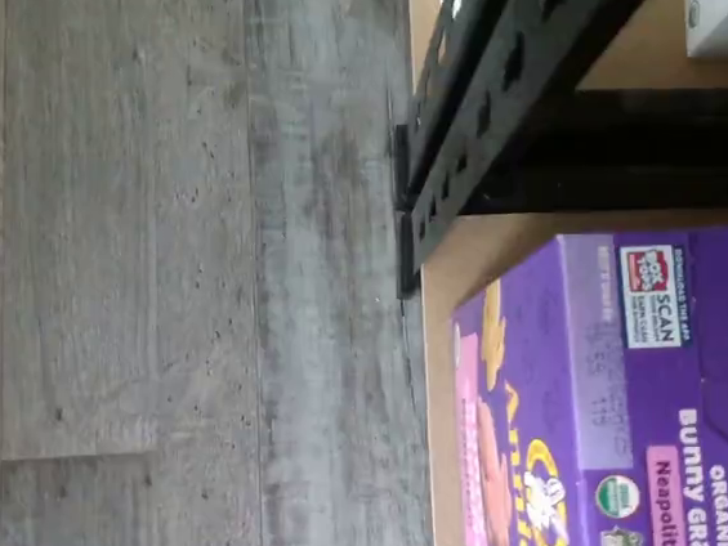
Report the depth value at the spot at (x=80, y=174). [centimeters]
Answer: 46.6 cm.
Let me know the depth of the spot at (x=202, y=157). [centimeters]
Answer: 47.2 cm.
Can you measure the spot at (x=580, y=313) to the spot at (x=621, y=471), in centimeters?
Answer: 3.8 cm.
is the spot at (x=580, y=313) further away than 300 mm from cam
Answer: No.
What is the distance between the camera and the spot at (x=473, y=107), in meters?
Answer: 0.252 m.
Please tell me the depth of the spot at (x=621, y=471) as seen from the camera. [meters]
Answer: 0.181 m.
